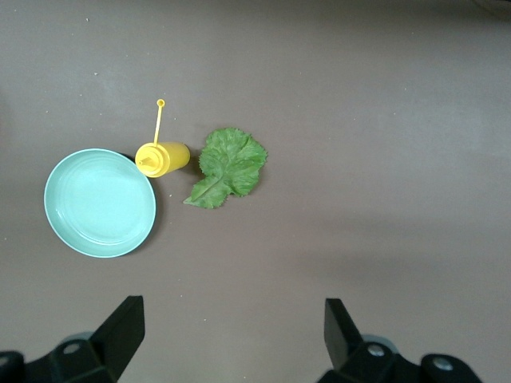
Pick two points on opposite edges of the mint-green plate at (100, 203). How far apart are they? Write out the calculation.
Physical size: about 20.0 cm
Edge pixels: (62, 159), (136, 248)
Size in the image = sqrt((136 - 62)^2 + (248 - 159)^2) = 116 px
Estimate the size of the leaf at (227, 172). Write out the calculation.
Physical size: about 14.4 cm
Edge pixels: (215, 207), (242, 131)
Size in the image = sqrt((242 - 215)^2 + (207 - 131)^2) = 81 px
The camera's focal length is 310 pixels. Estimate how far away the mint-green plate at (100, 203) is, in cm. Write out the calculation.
Depth = focal length * physical size / size in the image = 310 * 20.0 / 116 = 53.4 cm
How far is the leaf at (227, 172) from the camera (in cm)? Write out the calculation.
Depth = focal length * physical size / size in the image = 310 * 14.4 / 81 = 55.1 cm
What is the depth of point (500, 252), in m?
0.575
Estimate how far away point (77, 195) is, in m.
0.560
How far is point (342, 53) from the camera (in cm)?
53.0
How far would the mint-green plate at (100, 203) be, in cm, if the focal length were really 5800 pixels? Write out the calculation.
Depth = focal length * physical size / size in the image = 5800 * 20.0 / 116 = 1000.0 cm
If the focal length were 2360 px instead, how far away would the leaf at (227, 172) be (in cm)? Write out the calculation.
Depth = focal length * physical size / size in the image = 2360 * 14.4 / 81 = 419.6 cm
